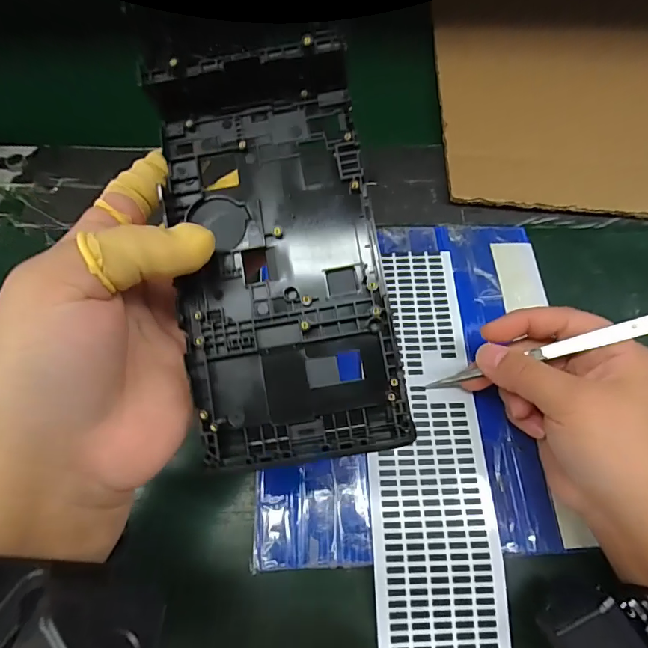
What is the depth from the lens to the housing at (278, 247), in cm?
16.1
